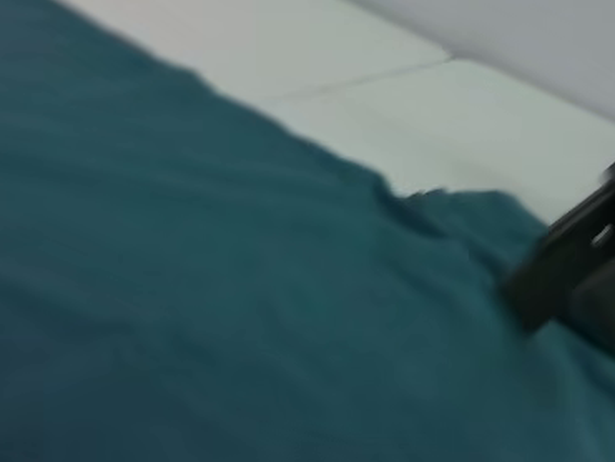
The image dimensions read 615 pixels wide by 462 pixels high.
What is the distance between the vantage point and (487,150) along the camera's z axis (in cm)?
69.7

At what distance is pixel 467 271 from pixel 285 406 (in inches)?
6.33

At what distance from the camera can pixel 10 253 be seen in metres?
0.423

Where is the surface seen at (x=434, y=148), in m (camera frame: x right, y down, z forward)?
(0.085, -0.055, 0.671)

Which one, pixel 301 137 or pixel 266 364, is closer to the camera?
pixel 266 364

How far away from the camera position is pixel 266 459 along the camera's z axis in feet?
1.160

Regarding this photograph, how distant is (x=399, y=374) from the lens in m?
0.419

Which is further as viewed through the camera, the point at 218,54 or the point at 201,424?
the point at 218,54

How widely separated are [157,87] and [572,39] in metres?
0.392

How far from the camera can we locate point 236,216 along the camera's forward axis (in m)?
0.501

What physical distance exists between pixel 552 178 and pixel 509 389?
0.925ft

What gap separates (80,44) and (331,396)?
35.0 centimetres

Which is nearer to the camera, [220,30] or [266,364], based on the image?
[266,364]

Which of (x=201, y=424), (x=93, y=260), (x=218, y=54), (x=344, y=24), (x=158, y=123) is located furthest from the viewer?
(x=344, y=24)

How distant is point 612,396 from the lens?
450 millimetres

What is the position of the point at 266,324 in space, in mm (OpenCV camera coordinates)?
(-17, 39, 424)

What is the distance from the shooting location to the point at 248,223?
0.497 meters

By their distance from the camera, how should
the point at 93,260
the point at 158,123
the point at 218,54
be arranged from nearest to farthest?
the point at 93,260 < the point at 158,123 < the point at 218,54

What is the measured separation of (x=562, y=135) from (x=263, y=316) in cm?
41.5

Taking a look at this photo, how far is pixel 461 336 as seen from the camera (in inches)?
18.02

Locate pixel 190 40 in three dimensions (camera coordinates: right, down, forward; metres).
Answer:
(-0.084, -0.137, 0.728)

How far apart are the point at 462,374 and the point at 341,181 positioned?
0.169 m

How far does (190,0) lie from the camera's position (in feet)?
2.672
